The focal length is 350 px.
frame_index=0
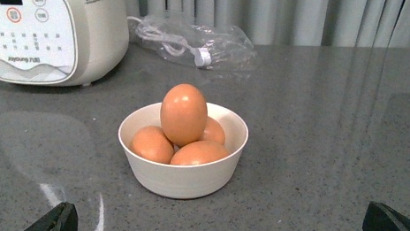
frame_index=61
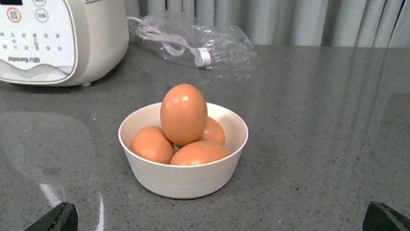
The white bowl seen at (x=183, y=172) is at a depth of 28.6 centimetres.
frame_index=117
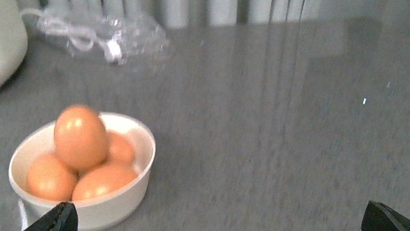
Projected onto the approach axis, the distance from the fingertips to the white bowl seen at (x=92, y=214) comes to 12.0 centimetres.
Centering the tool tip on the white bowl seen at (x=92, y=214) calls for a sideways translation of 7.8 centimetres left.
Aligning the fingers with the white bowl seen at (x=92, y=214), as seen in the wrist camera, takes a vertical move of 11.3 centimetres down.
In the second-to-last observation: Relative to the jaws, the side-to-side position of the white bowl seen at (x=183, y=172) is 1.0 centimetres left.
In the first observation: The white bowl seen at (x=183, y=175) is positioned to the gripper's left.
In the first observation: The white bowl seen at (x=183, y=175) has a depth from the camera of 29.0 centimetres.
